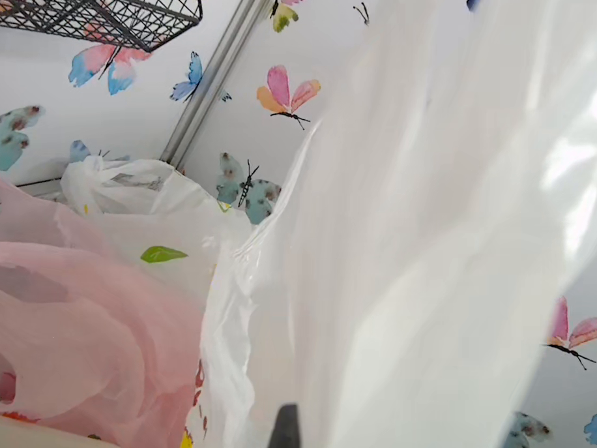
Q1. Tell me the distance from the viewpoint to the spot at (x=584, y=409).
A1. about 70.5cm

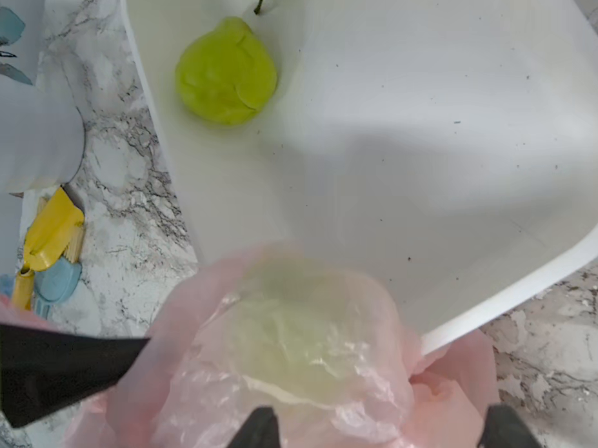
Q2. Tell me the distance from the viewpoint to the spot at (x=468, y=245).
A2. about 24.9cm

